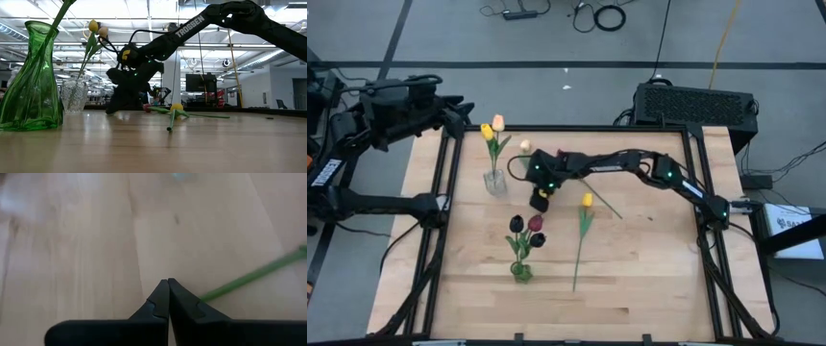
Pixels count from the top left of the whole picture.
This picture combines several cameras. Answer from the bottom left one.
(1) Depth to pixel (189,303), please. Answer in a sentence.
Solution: I'd say 72 millimeters.
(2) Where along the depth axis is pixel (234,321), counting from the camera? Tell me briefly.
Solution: About 36 millimeters.
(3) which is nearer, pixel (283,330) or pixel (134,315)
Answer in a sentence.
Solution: Pixel (283,330) is closer.
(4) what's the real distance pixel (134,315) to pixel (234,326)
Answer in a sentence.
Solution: I'd say 37 millimeters.
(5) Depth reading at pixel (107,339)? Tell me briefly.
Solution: About 35 millimeters.
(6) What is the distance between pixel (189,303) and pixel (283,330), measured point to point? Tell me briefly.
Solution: 40 millimeters
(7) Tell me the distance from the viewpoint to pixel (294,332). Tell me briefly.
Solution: About 35 millimeters from the camera.
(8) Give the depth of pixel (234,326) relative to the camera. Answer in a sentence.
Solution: It's roughly 35 millimeters from the lens.
